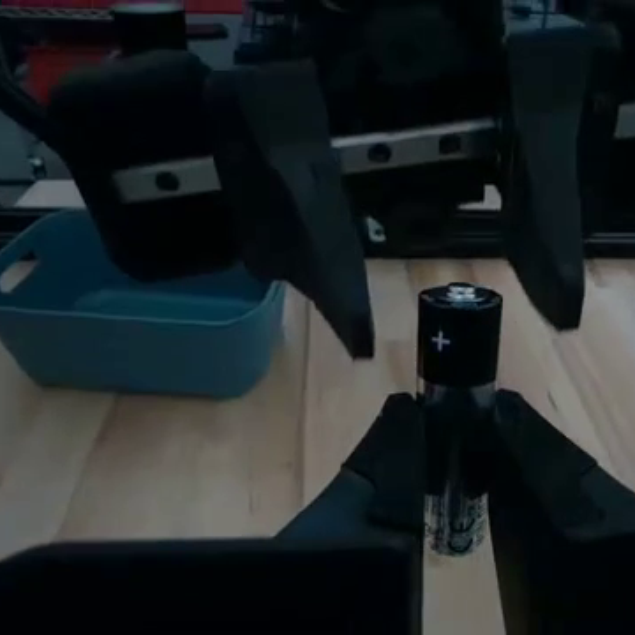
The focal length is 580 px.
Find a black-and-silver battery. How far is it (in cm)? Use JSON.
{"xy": [459, 307], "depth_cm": 9.3}
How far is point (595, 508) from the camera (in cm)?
6.4
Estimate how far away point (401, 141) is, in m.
0.161
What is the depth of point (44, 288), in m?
0.450
